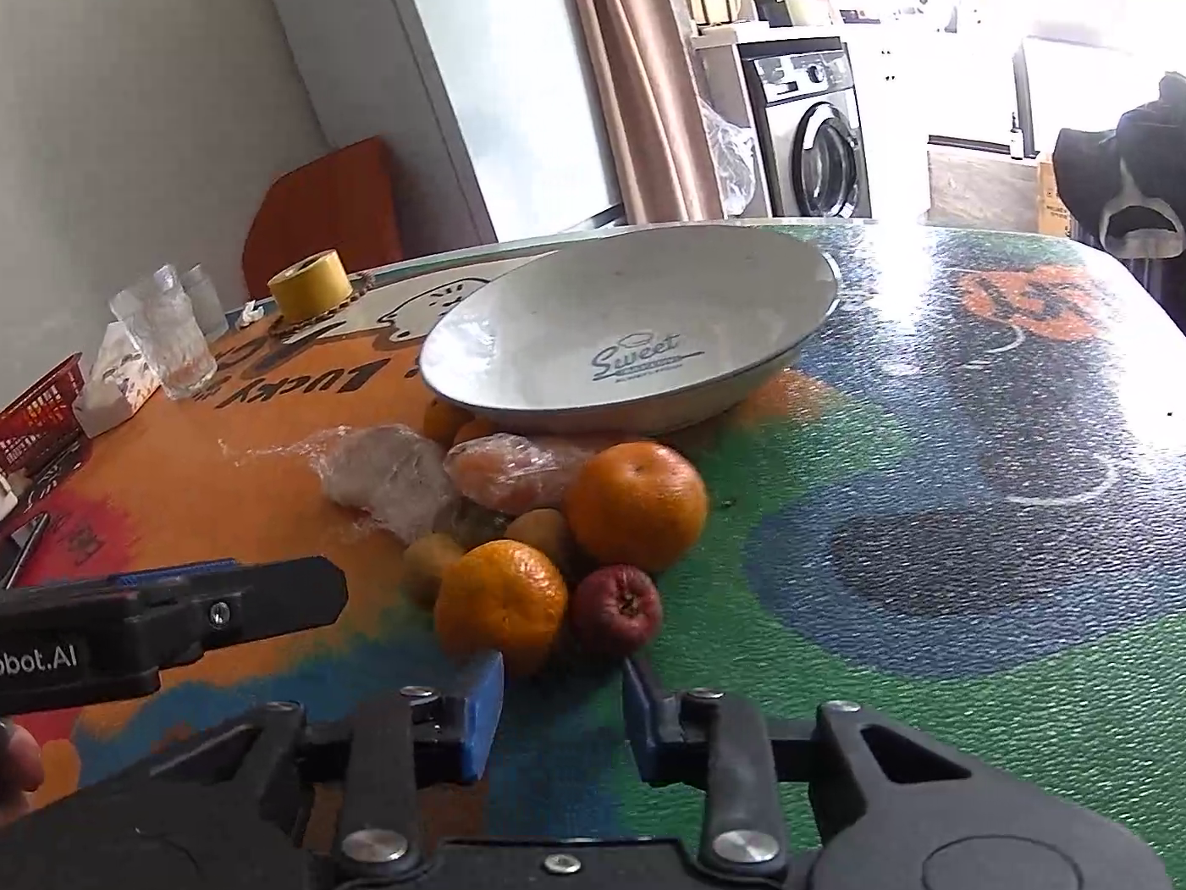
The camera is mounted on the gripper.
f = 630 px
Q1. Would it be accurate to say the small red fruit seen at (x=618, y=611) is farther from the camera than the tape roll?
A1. No

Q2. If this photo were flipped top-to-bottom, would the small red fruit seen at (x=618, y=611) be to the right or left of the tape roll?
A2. Right

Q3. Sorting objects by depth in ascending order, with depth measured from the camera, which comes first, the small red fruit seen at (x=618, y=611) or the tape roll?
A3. The small red fruit

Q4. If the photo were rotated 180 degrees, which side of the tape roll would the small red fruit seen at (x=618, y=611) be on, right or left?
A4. Left

